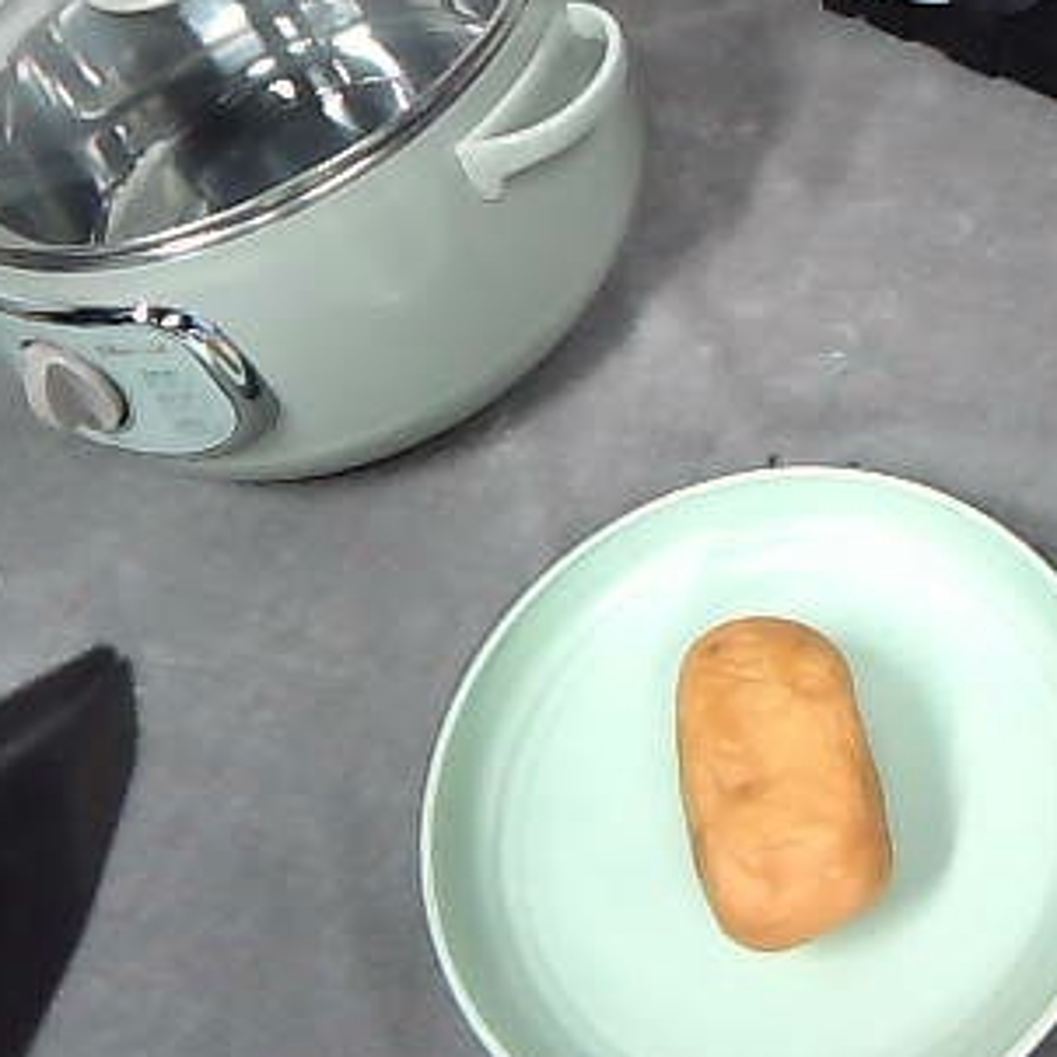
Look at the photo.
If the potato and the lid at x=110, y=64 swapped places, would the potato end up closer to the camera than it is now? no
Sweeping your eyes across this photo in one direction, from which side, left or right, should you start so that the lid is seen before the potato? left
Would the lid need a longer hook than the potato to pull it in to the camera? yes
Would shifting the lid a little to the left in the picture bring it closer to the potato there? no
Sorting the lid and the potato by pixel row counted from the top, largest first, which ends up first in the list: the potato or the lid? the potato
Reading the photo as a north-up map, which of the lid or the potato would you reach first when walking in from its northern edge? the lid
